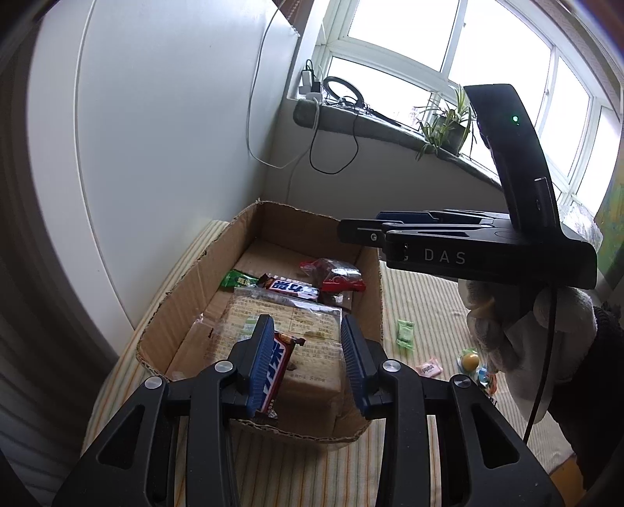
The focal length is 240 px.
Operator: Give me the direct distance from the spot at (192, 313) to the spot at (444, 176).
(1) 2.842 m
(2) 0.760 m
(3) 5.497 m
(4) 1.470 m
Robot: 2
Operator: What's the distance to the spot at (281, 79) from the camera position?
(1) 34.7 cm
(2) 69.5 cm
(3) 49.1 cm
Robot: 3
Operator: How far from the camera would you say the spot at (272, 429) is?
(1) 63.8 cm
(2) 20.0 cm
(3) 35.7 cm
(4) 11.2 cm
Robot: 4
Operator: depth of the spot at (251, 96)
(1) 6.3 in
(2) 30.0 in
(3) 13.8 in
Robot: 3
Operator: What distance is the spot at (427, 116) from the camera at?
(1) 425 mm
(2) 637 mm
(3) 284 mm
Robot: 2
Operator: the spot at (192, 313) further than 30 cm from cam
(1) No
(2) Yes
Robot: 1
